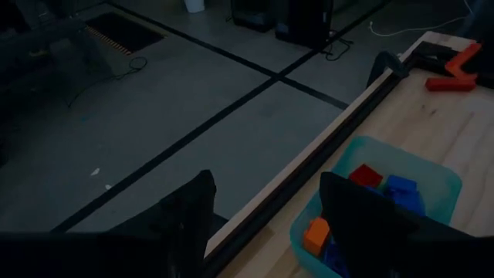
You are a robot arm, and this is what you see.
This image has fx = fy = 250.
Is the orange block seen at [316, 234] to your left, gripper-wise? Answer in JSON.
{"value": false}
Would you say the blue block seen at [400, 184] is left or right of the gripper? Answer in JSON.
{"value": "right"}
Where does the red block seen at [364, 176] sit, left or right, with respect to the gripper? Answer in JSON.
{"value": "right"}
Determine if the end effector, advanced 4 in along its pointing direction, would still be short of the blue block seen at [400, 184]. Answer in JSON.
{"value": true}
In the tool frame, what's the up-or-down component of the offset to the orange block seen at [316, 234] from the tool axis? Answer in inches. Answer in JSON. Positive means up.
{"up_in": -6}
How far forward until the jaws are level with the orange block seen at [316, 234]? Answer in inches. Answer in JSON.
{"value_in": 5}
